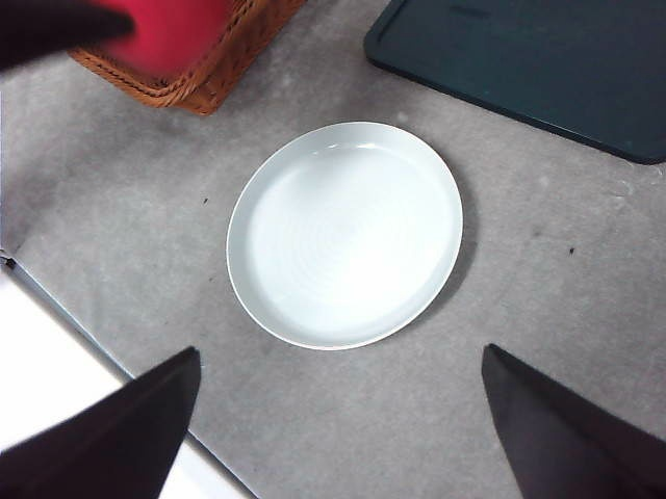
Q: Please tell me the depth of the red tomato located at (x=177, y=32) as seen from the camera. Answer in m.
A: 0.239m
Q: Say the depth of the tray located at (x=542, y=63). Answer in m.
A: 0.369m
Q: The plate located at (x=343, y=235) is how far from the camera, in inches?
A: 14.5in
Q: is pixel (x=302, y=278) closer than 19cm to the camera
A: no
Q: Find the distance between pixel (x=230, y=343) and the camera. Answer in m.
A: 0.368m
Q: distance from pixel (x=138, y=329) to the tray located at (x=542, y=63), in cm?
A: 39.2cm
